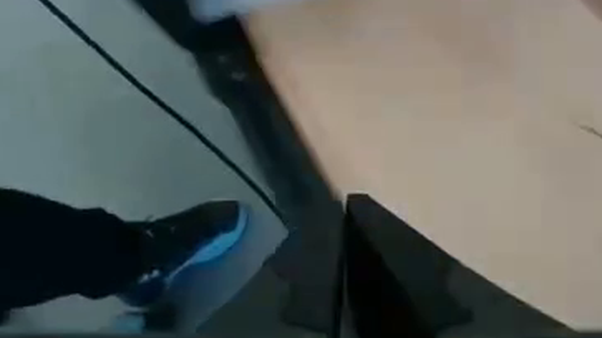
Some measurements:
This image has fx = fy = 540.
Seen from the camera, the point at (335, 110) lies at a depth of 16 centimetres.
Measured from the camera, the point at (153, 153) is 108 centimetres away.
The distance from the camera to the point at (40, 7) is 135 centimetres.
